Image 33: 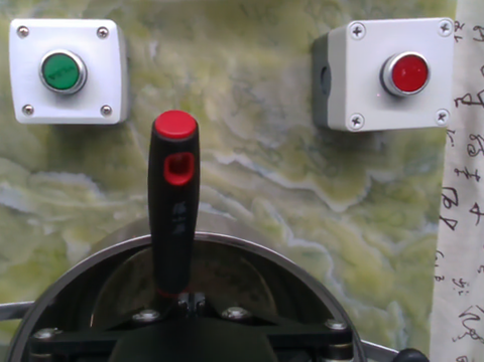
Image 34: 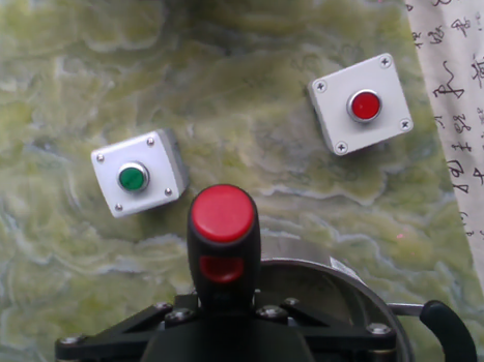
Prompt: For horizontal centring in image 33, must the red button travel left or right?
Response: left

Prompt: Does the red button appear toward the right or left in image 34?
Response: right

